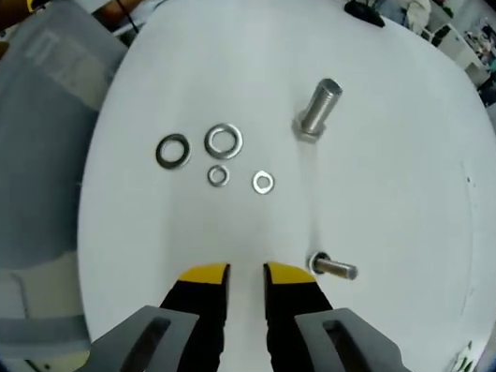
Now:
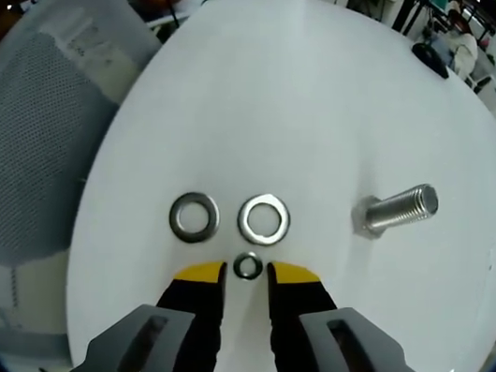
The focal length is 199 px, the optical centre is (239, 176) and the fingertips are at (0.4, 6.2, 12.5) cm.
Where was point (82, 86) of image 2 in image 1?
[66, 100]
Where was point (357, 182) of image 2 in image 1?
[294, 104]
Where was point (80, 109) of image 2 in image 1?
[67, 120]
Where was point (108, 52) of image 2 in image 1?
[84, 65]
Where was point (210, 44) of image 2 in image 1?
[167, 40]
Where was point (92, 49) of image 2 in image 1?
[70, 65]
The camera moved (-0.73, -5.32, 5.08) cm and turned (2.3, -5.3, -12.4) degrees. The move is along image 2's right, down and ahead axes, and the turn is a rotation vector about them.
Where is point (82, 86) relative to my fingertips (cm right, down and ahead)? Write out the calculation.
Same point in image 1: (66, 100)
Lens distortion: too large to triangulate
Depth by eye: about 14.7 cm
Right of the camera: about -16.8 cm
Down from the camera: about -9.6 cm
From the fingertips = (right, down, depth) - fingertips = (-16.8, -9.6, 14.7) - (0.4, 6.2, 12.5) = (-17.2, -15.8, 2.2) cm
If I closed now, would that point be between the fingertips? no
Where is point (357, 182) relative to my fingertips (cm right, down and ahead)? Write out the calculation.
Same point in image 1: (294, 104)
Lens distortion: too large to triangulate
Depth by eye: about 13.8 cm
Right of the camera: about 9.4 cm
Down from the camera: about 0.5 cm
From the fingertips = (right, down, depth) - fingertips = (9.4, 0.5, 13.8) - (0.4, 6.2, 12.5) = (9.0, -5.7, 1.3) cm
If I closed now, would that point be between the fingertips? no
